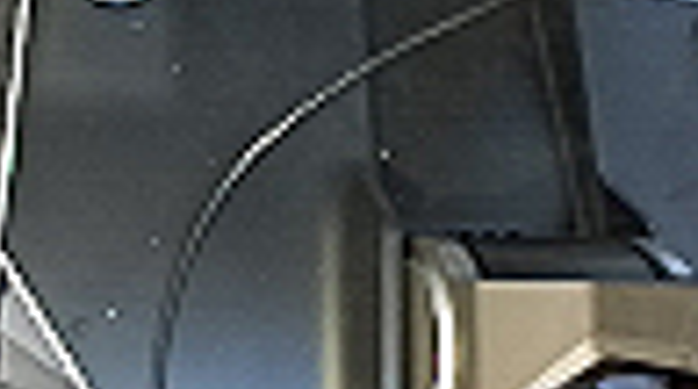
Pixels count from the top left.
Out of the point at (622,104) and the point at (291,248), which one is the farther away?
The point at (622,104).
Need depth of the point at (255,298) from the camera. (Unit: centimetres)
Around 40cm.
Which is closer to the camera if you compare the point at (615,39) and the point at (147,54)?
The point at (147,54).
